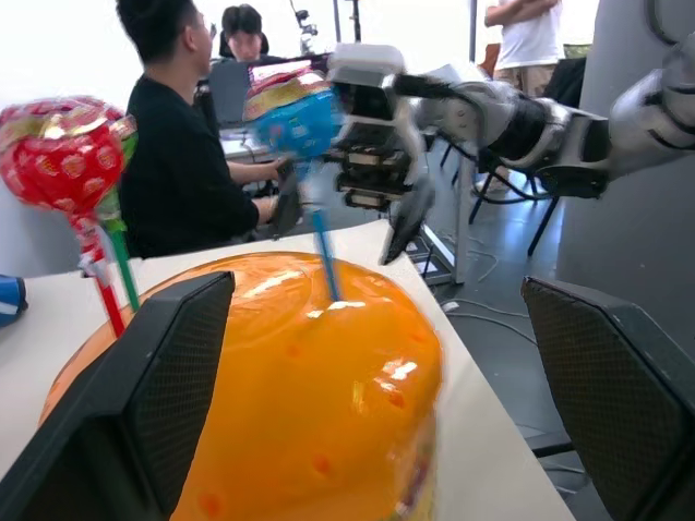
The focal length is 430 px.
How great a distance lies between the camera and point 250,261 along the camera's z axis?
8.14 inches

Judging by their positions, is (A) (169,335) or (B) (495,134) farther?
(B) (495,134)

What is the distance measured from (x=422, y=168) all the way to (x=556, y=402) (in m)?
0.249

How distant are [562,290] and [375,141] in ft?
0.787

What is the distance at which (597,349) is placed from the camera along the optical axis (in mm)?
73

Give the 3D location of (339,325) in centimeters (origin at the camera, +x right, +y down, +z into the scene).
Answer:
(-0.3, 2.5, 16.5)

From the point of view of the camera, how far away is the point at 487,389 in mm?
411

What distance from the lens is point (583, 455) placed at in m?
0.078

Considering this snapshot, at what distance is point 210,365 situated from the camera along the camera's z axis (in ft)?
0.285

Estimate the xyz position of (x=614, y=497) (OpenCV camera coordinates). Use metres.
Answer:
(0.044, 0.039, 0.069)

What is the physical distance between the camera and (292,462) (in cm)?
12.6

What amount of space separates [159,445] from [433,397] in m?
0.123

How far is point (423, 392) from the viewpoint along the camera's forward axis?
0.527 feet

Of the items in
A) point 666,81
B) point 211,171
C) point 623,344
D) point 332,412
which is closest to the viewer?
point 623,344

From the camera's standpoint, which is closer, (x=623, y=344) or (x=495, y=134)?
(x=623, y=344)

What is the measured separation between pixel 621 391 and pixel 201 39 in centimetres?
105.1

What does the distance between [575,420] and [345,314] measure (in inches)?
3.97

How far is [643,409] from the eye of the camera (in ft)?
0.207

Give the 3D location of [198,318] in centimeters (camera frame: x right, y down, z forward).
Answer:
(-2.7, 1.1, 7.9)

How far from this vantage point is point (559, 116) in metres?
0.353

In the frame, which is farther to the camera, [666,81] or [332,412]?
[666,81]

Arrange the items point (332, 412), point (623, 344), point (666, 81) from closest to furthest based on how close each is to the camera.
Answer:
point (623, 344) → point (332, 412) → point (666, 81)
